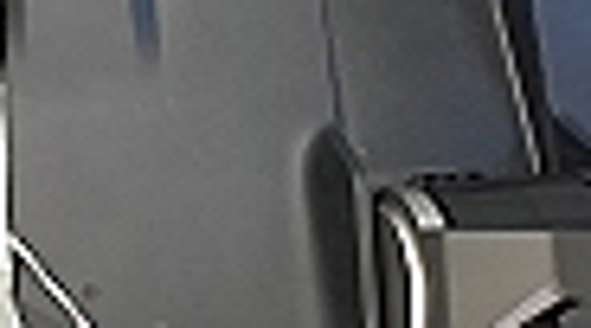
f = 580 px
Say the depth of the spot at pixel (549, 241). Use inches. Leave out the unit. 10.6
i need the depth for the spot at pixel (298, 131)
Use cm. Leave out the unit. 42.5
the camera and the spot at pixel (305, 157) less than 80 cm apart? Yes.
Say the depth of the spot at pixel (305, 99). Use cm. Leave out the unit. 43.2
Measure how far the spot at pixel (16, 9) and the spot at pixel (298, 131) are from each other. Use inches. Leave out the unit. 7.8
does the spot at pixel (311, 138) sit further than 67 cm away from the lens No.
